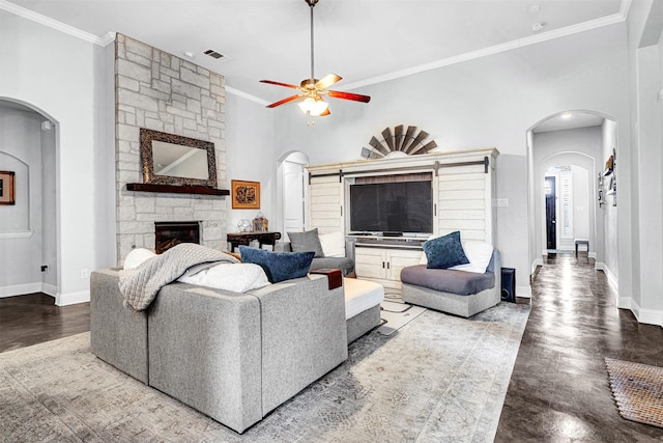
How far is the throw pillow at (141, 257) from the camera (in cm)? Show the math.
Opposite edges: (123, 269), (152, 251)
Actual span ≈ 25.2 cm
Apparent span = sqrt((152 - 123)^2 + (269 - 251)^2) = 34 px
Focal length ≈ 350 px
Distance from the camera = focal length * actual span / apparent span = 350 * 25.2 / 34 = 259.4 cm
